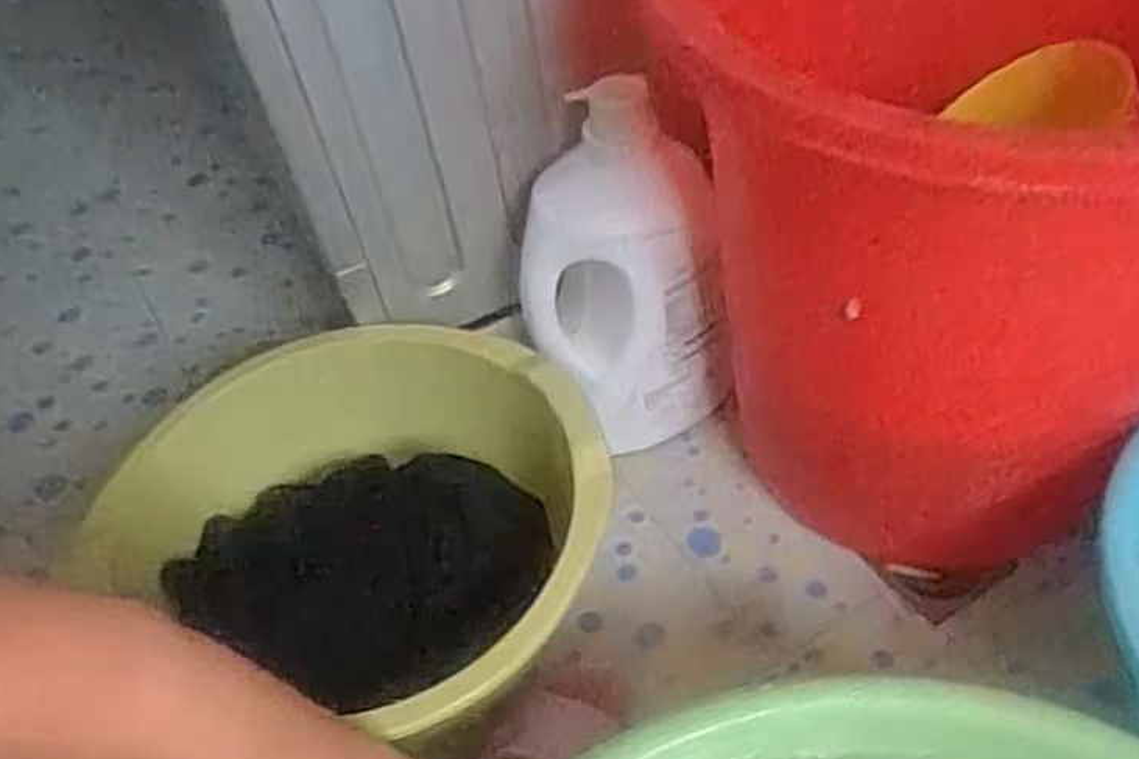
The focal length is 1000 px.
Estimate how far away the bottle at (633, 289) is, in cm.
87.9
